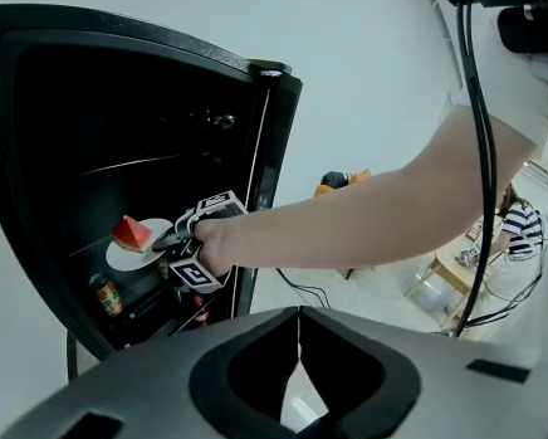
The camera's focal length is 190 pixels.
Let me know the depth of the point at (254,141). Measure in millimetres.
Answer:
about 344 millimetres
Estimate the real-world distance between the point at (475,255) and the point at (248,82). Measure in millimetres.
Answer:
about 2111 millimetres
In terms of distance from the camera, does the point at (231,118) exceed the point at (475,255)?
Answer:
nope
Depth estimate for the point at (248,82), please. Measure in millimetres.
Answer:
about 279 millimetres
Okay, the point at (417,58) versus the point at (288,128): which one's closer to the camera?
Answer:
the point at (288,128)
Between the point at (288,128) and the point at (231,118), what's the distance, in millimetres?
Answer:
about 108 millimetres
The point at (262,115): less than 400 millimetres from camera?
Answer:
yep
